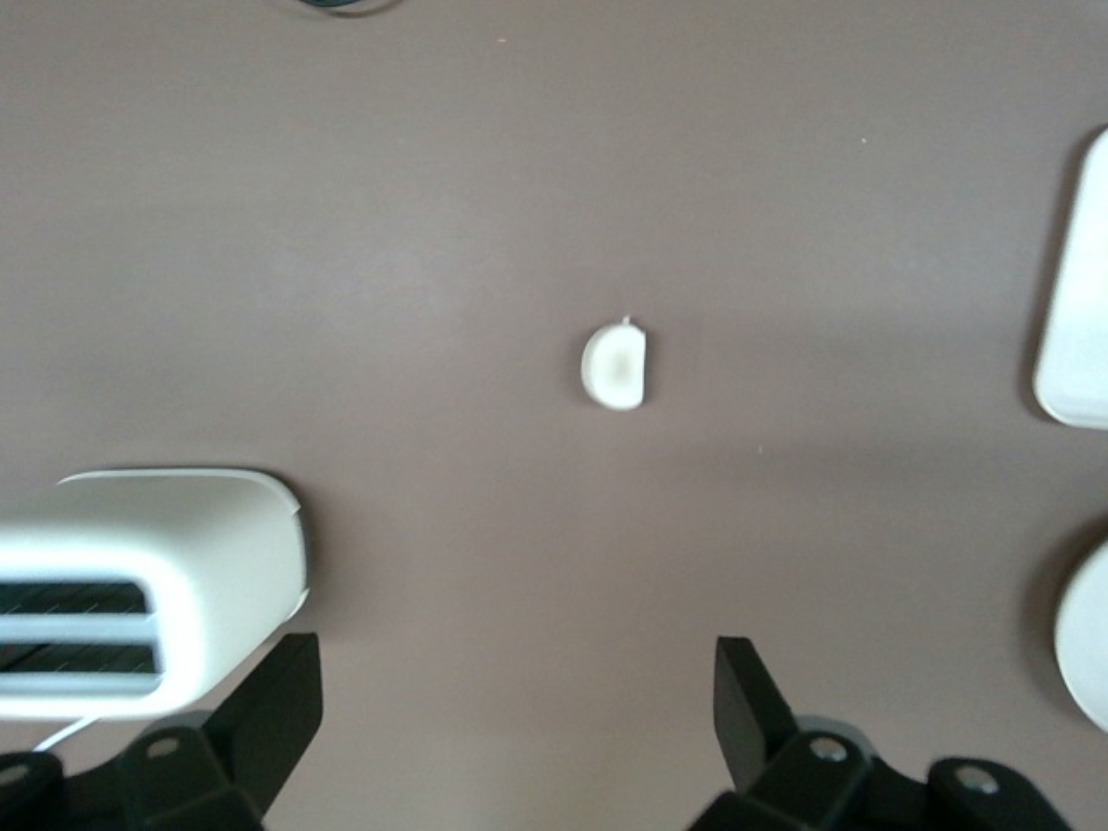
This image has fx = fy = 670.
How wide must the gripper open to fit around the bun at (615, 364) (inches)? Around 1.9 in across.
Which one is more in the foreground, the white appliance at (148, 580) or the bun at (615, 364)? I'd say the white appliance.
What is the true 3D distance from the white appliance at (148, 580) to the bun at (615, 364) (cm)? 34.9 cm or so.
